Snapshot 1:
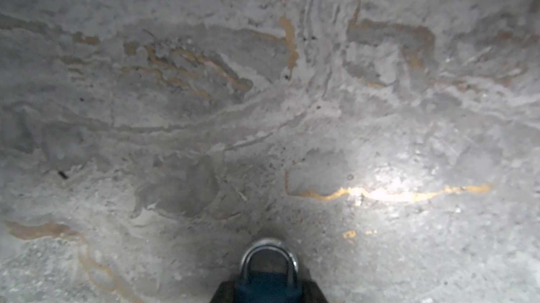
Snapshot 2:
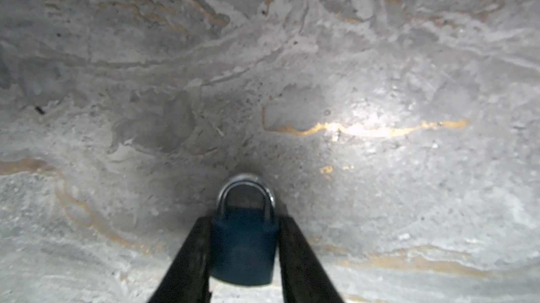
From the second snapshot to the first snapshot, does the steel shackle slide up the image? No.
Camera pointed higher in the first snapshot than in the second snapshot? Yes.
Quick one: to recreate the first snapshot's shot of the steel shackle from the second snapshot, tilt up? Yes.
